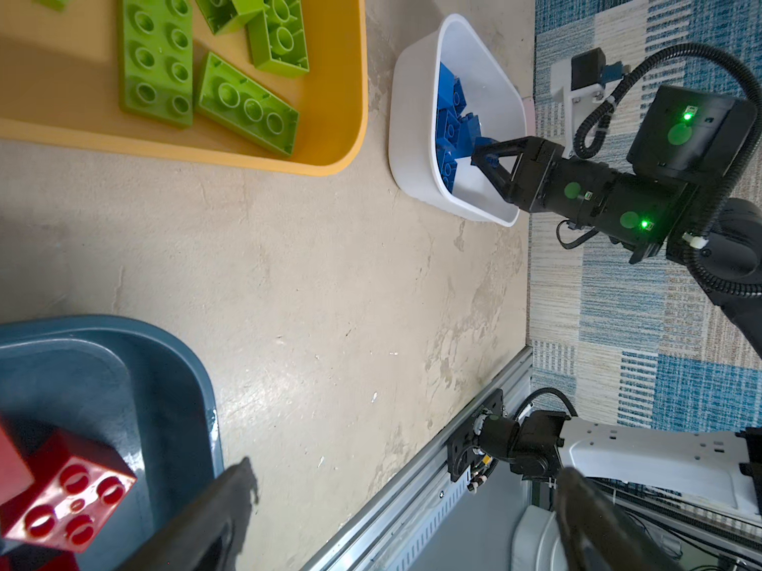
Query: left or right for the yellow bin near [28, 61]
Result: Left.
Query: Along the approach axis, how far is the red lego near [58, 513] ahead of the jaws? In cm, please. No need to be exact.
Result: 3 centimeters.
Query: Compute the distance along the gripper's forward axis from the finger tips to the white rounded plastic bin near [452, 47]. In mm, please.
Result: 356 millimeters.
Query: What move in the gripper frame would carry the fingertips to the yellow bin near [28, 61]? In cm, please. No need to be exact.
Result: 17 centimeters left, 11 centimeters up, 11 centimeters forward.
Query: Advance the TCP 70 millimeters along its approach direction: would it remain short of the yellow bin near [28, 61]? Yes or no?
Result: Yes.
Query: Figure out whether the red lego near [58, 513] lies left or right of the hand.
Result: Left.
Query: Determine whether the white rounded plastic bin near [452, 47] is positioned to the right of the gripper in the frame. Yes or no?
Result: Yes.
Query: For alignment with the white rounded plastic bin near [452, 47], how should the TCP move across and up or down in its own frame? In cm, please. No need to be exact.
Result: 4 centimeters right, 14 centimeters up.
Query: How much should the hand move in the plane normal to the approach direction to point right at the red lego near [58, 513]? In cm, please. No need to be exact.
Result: 15 centimeters left, 5 centimeters down.
